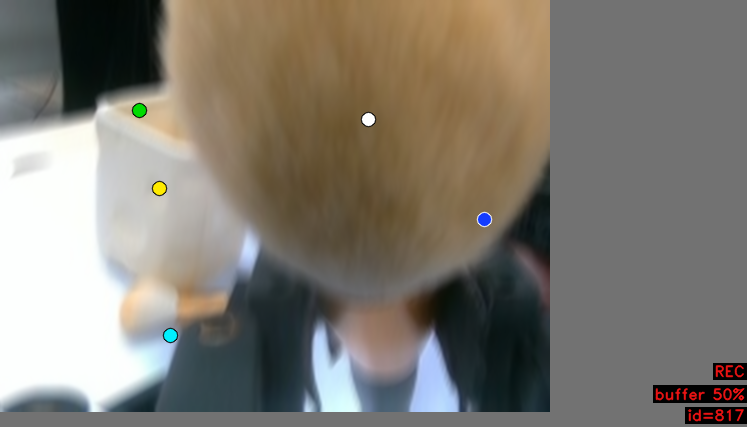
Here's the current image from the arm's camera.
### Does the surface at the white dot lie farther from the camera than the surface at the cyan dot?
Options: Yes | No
No

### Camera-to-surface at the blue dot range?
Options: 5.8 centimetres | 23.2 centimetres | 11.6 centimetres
5.8 centimetres

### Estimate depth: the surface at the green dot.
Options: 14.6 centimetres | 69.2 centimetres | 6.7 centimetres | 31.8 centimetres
31.8 centimetres

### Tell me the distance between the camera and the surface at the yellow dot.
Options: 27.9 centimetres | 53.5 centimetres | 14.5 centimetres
27.9 centimetres

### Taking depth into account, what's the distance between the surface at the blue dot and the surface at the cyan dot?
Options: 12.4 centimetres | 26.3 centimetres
26.3 centimetres

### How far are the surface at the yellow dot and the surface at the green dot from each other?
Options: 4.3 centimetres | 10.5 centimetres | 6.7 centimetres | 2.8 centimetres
6.7 centimetres

